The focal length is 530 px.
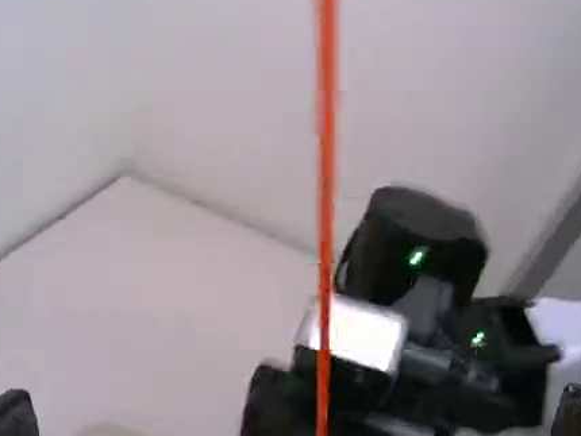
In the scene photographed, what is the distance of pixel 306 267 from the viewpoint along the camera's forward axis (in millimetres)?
1008

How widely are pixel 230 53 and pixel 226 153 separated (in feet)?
0.605

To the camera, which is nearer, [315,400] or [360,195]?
[315,400]

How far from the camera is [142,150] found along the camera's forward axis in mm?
1042

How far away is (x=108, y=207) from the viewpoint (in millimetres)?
968

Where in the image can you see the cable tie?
[323,166]

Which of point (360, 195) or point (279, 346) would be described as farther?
point (360, 195)

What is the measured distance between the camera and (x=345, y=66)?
2.852ft

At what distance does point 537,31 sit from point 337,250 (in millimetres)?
498

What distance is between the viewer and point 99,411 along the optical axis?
61.5 cm

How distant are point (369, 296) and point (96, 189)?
32.21 inches

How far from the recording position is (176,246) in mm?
932

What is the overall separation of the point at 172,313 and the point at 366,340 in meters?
0.627

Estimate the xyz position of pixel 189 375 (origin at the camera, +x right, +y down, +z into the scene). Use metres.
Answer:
(-0.134, 0.211, 0.700)

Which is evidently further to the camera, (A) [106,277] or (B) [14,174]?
(A) [106,277]

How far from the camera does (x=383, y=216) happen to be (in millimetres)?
288

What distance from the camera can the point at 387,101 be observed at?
34.46 inches

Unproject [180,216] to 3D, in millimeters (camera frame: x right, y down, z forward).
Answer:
(-212, -2, 1018)
